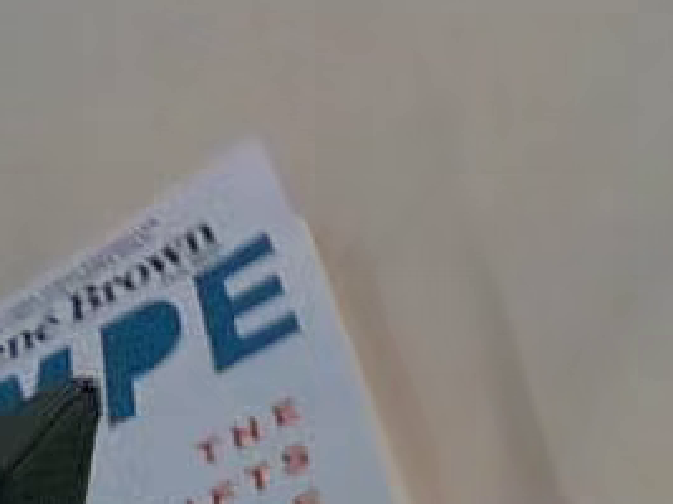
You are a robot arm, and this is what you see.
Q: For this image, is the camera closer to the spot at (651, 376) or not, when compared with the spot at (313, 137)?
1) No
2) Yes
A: 2)
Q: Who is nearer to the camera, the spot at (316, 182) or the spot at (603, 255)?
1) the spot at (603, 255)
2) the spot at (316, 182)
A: 1)
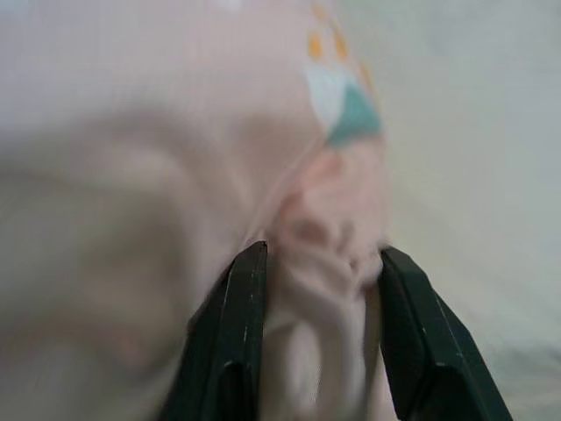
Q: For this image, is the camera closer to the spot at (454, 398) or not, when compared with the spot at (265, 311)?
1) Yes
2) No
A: 1)
